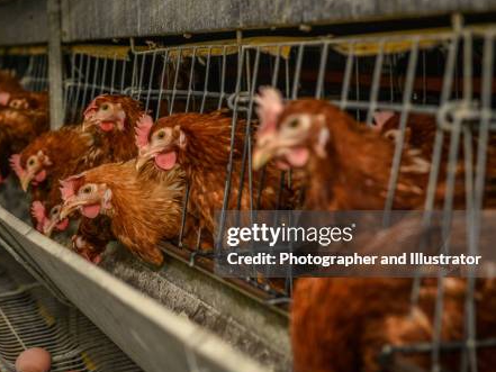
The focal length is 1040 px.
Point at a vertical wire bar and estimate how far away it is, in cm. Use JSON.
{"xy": [479, 193], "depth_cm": 97.0}
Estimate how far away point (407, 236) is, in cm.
99.6
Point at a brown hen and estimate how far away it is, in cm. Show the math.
Pixel: (203, 166)
Edge pixels: (147, 116), (242, 209)
Size in pixels = sqrt((242 - 147)**2 + (209 - 116)**2) = 133 px
True size ~ 17.9 cm
Depth = focal length * true size / size in pixels = 1040 * 17.9 / 133 = 140.0 cm
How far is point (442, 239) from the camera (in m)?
1.00
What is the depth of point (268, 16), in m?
1.27
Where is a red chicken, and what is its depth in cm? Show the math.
Pixel: (333, 155)
Edge pixels: (261, 119), (423, 198)
Size in pixels = sqrt((423 - 261)**2 + (198 - 119)**2) = 180 px
True size ~ 18.0 cm
Depth = focal length * true size / size in pixels = 1040 * 18.0 / 180 = 104.0 cm
